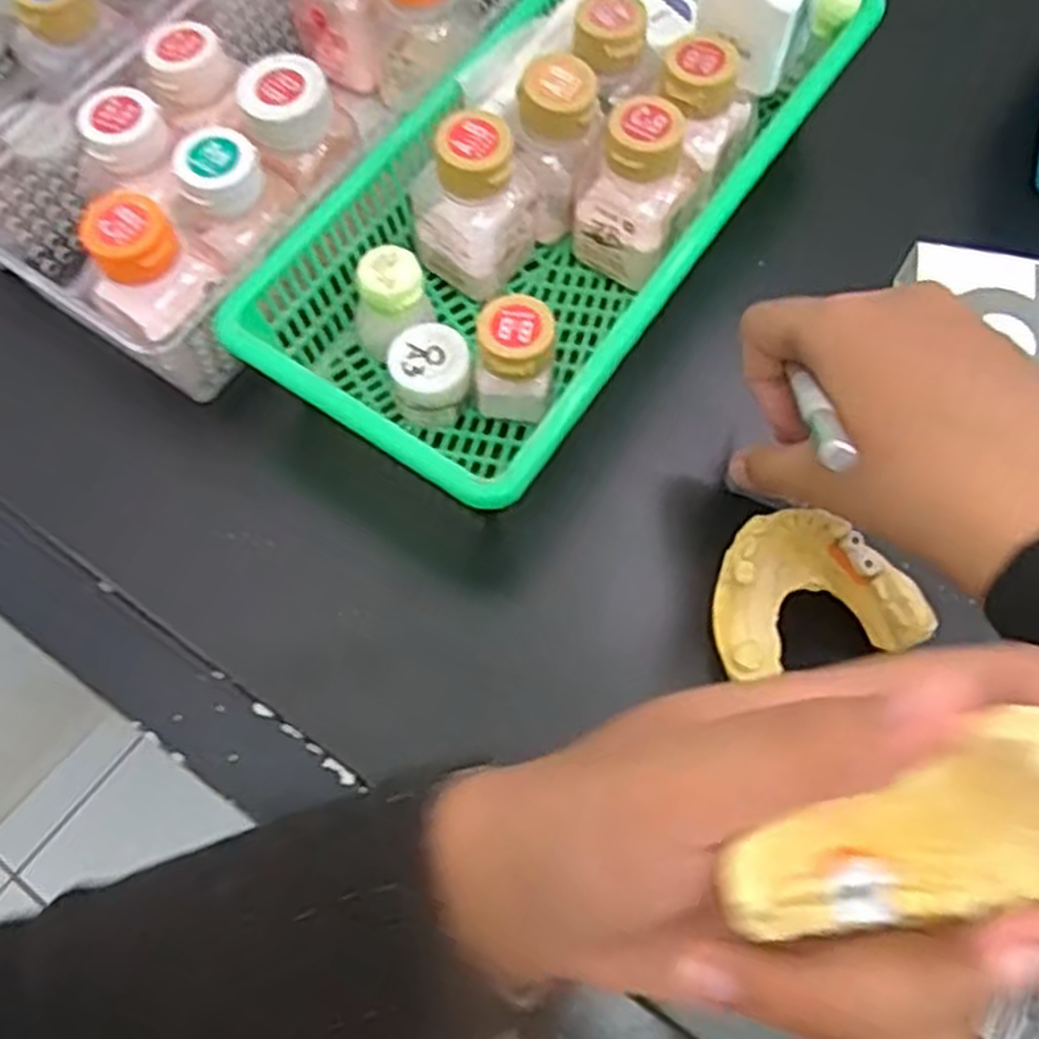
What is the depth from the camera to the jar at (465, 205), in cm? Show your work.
Edges: (474, 109), (472, 300)
Actual size across the line of sight ≈ 7.7 cm
Apparent size = √((474 − 472)² + (300 − 109)²) = 191 px
Focal length ≈ 900 px
Distance = focal length × actual size / apparent size = 900 × 7.7 / 191 = 36.3 cm
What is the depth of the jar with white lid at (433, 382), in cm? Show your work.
Edges: (428, 322), (428, 430)
Actual size across the line of sight ≈ 4.3 cm
Apparent size = 430 − 322 = 108 px
Distance = focal length × actual size / apparent size = 900 × 4.3 / 108 = 35.8 cm
